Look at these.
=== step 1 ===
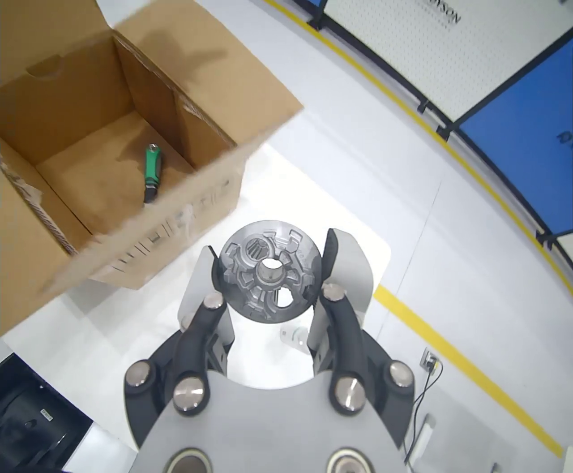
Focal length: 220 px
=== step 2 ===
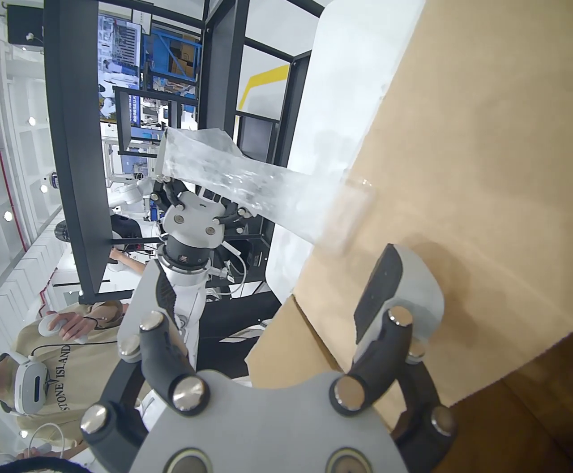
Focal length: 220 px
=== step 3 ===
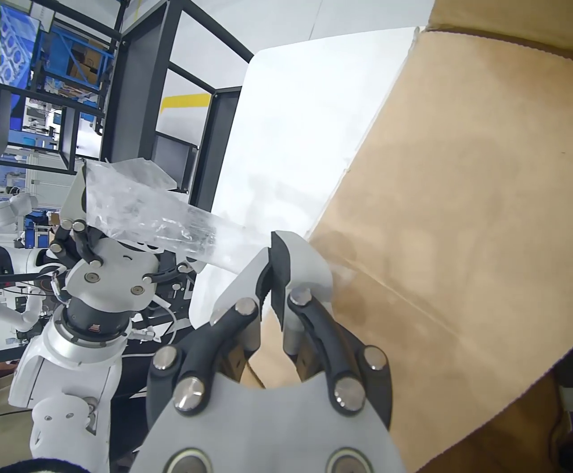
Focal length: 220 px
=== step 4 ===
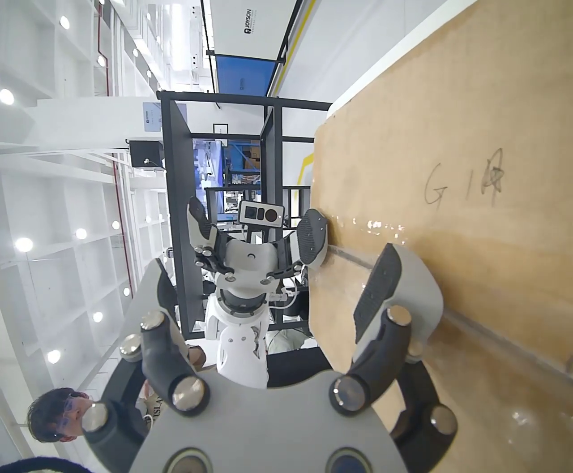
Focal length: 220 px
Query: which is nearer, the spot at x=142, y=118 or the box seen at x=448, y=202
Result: The box seen at x=448, y=202
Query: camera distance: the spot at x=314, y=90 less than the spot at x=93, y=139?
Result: Yep
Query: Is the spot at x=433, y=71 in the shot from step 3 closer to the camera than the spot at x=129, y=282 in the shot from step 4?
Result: Yep
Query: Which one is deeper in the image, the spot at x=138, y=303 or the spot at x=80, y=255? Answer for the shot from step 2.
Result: The spot at x=80, y=255
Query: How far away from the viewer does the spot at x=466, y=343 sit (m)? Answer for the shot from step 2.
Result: 0.09 m
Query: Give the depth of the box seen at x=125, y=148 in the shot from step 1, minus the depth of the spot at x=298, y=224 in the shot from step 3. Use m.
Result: 0.08 m
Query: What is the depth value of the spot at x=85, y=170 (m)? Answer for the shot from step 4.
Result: 3.58 m
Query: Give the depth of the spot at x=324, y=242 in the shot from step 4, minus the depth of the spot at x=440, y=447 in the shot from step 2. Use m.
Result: 0.14 m
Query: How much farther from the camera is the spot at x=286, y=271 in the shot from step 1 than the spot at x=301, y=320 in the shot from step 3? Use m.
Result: 0.03 m
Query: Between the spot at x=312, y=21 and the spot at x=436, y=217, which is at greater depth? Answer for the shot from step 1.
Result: The spot at x=312, y=21
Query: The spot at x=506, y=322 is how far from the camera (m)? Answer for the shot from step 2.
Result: 0.08 m
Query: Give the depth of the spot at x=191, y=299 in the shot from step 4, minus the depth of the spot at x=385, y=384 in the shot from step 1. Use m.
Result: 0.70 m
